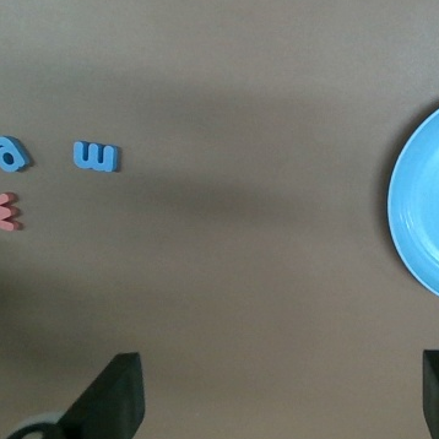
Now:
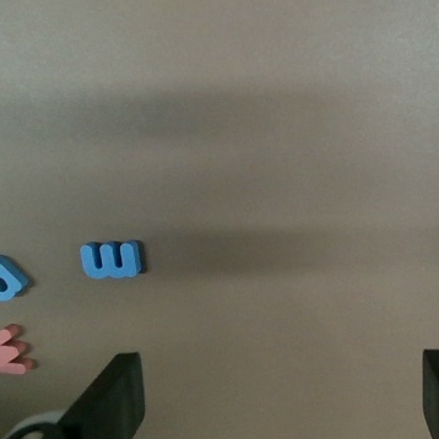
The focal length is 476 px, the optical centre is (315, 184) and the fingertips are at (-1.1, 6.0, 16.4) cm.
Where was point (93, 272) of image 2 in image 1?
[80, 163]
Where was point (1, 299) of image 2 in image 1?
[7, 170]
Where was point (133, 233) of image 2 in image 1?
[115, 140]
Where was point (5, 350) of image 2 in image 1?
[1, 209]
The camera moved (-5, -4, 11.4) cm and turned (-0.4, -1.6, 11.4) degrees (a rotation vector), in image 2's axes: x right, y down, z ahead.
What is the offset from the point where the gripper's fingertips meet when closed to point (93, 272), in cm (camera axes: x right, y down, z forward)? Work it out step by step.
Match in image 1: (80, 163)
Lens distortion: small
With the camera's turn undone = (80, 163) rotated by (0.4, 1.6, -11.4) degrees = (96, 205)
Parallax in y = 205 − 272 = -67 px
Pixels from centre = 205 − 184 = 21 px
Depth = (focal length × move down − pixels from centre × move ahead) / parallax = (476 × (-4) − 21 × 11.4) / (-67) = (-1904 − 239.4) / (-67) = -2143.4 / (-67) = 32.0 cm
Right of the camera ≈ -15.0 cm
Down from the camera ≈ 6.0 cm
Offset = (right, down, depth) − fingertips = (-15.0, 6.0, 32.0) − (-1.1, 6.0, 16.4) = (-13.9, 0.0, 15.6) cm
Would the fingertips close on that exact spot? no
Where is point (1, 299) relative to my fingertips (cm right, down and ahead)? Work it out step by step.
Match in image 1: (7, 170)
Lens distortion: small
With the camera's turn undone = (7, 170) rotated by (0.4, 1.6, -11.4) degrees = (28, 226)
Parallax in y = 226 − 299 = -73 px
Pixels from centre = 226 − 184 = 42 px
Depth = (focal length × move down − pixels from centre × move ahead) / parallax = (476 × (-4) − 42 × 11.4) / (-73) = (-1904 − 478.8) / (-73) = -2382.8 / (-73) = 32.6 cm
Right of the camera ≈ -21.7 cm
Down from the camera ≈ 8.0 cm
Offset = (right, down, depth) − fingertips = (-21.7, 8.0, 32.6) − (-1.1, 6.0, 16.4) = (-20.6, 2.0, 16.2) cm
Would the fingertips close on that exact spot? no
